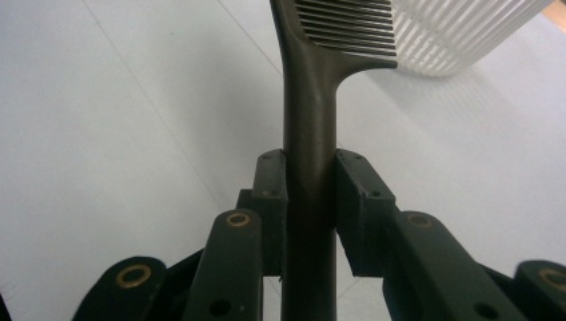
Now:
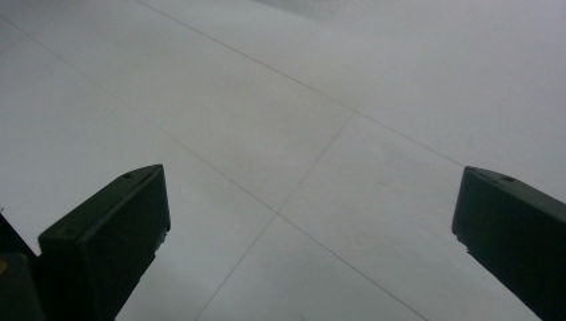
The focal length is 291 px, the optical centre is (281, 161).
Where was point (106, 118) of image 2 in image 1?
[136, 130]
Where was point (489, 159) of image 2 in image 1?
out of view
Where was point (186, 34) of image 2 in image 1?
[255, 58]
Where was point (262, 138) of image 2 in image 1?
hidden
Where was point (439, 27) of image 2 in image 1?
[514, 163]
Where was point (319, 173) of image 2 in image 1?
[360, 295]
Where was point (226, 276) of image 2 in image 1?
out of view
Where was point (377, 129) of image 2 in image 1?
hidden
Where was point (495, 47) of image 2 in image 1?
[562, 209]
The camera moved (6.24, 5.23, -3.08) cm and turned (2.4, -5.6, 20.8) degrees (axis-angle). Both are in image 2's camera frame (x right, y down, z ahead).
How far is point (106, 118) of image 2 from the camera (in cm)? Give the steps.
In image 1: (136, 130)
Lens distortion: small
Corrected for the turn = (136, 130) rotated by (-2.4, 5.6, -20.8) degrees = (170, 189)
Disparity in y = 189 − 118 = 71 px
Pixels from centre = 189 − 161 = 28 px
Depth = (focal length × move down − pixels from centre × move ahead) / disparity = (291 × 5.23 − 28 × (-3.08)) / 71 = (1521.93 − (-86.24)) / 71 = 1608.17 / 71 = 22.7 cm
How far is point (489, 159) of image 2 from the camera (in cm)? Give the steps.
In image 1: out of view, so can't triangulate
Estimated depth ≈ 18.2 cm
